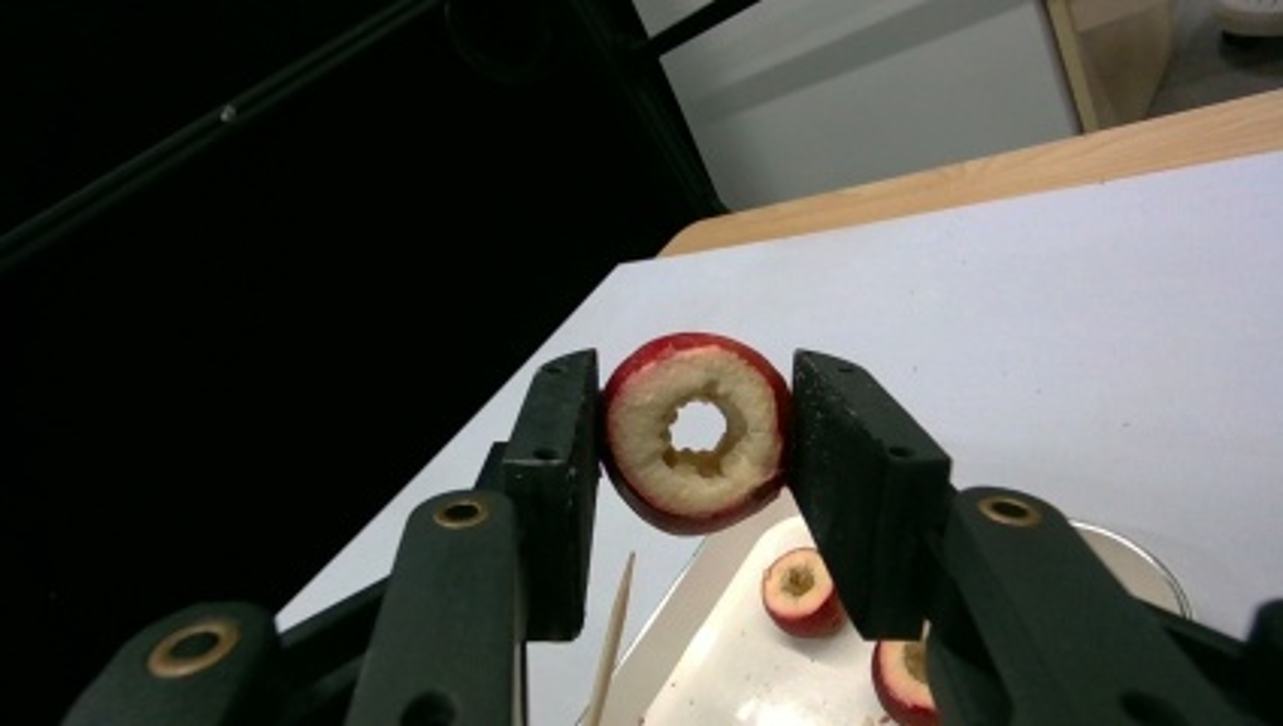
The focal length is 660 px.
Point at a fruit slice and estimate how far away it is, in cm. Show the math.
Position in the image: (691, 491)
Opposite edges: (603, 434), (785, 434)
Size in pixels = 785 - 603 = 182 px
Real size ~ 2.3 cm
Distance = focal length * real size / size in pixels = 660 * 2.3 / 182 = 8.3 cm
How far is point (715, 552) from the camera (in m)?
0.260
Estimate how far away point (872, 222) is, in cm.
42.2
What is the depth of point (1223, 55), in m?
1.361
